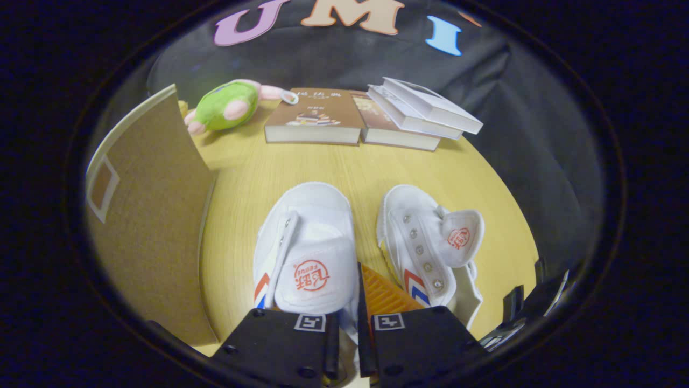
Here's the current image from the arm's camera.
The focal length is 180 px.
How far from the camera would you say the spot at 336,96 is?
38.4 cm
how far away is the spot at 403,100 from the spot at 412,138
13.2 cm
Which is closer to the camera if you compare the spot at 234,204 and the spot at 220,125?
the spot at 234,204
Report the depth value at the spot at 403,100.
34.1 cm
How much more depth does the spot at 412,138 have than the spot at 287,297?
23.9 cm
